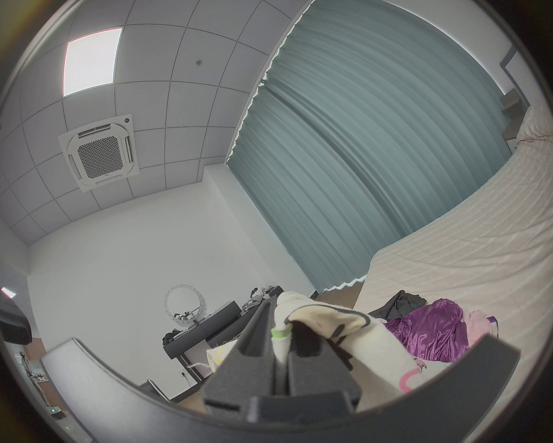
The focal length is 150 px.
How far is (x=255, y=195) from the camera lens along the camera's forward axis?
2493 millimetres

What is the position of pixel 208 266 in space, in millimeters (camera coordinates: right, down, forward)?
(-986, 649, 2031)

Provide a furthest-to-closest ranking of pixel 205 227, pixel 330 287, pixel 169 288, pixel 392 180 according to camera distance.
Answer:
1. pixel 205 227
2. pixel 330 287
3. pixel 169 288
4. pixel 392 180

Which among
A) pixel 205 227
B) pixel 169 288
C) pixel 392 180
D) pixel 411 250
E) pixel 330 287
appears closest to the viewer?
pixel 411 250

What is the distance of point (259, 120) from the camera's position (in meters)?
1.889

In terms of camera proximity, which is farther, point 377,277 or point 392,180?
point 392,180

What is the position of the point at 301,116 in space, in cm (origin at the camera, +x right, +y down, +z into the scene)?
(29.2, -120.1, 147.9)

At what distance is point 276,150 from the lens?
1.896 meters

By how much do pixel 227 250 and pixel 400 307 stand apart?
2.257 meters

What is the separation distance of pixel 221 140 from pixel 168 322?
9.078 ft

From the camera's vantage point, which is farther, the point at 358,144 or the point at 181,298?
the point at 181,298

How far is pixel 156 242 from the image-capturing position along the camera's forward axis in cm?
180.2

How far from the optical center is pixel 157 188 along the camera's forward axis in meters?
2.120

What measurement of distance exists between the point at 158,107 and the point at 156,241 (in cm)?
176.5

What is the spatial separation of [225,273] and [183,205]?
136.7cm

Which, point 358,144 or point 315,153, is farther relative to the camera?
point 315,153

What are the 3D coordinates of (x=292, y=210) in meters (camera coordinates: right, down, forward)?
(0.229, -0.156, 2.084)

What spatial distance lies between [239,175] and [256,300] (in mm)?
2065

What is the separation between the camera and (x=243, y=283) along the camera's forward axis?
213.9 centimetres

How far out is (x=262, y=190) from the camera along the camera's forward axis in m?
2.341

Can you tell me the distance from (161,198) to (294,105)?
248.5cm

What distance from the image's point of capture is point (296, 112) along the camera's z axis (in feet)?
4.898

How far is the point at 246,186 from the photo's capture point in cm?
256.6
